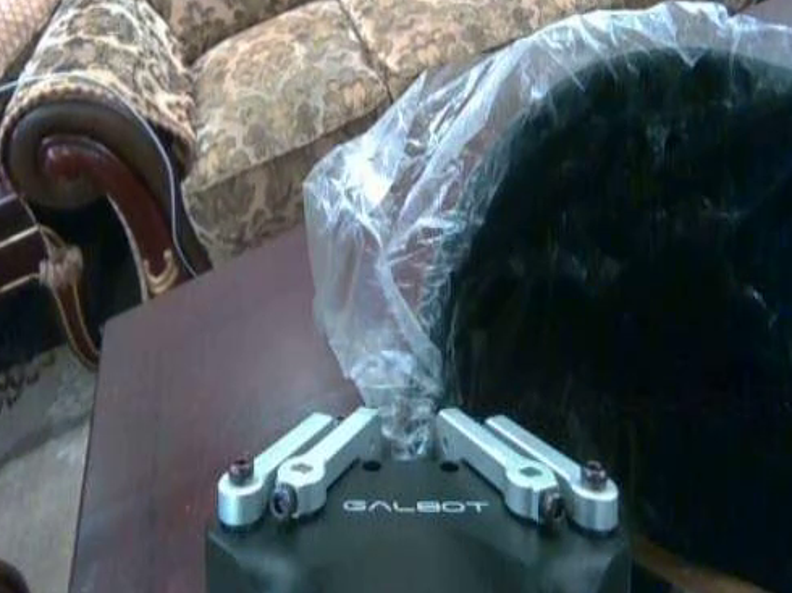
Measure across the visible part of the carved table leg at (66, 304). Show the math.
Actual span ≈ 35.4 cm
Opposite edges: (54, 231), (76, 357)
Apparent span = √((76 − 54)² + (357 − 231)²) = 128 px
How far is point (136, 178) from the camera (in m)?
1.22
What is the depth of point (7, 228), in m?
1.29
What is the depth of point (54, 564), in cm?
121.6
